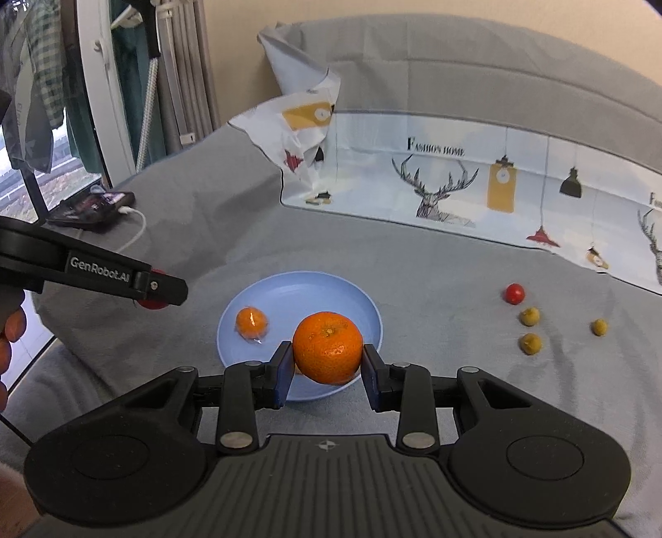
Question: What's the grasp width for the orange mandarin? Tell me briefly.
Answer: 3.1 cm wide.

